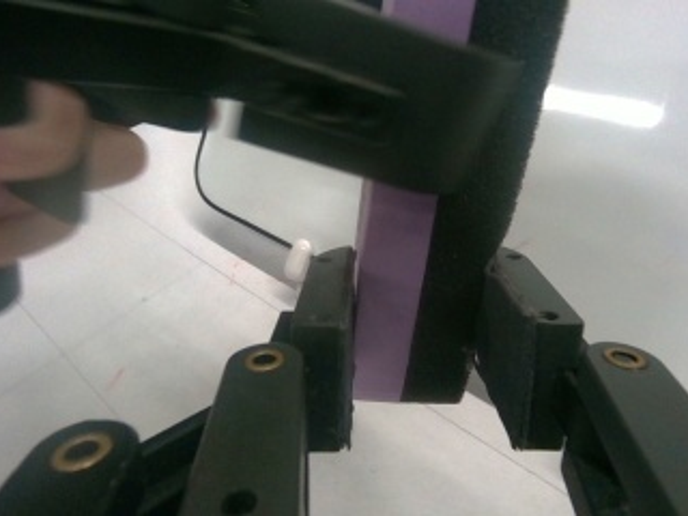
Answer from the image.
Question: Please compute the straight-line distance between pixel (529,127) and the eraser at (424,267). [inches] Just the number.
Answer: 1.3

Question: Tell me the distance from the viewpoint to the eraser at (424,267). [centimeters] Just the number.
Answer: 9.2

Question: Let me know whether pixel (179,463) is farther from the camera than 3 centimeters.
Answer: Yes

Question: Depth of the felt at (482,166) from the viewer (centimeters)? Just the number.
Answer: 8.5

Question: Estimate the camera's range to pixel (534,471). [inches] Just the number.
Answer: 7.1

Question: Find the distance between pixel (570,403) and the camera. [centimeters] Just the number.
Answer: 7.2

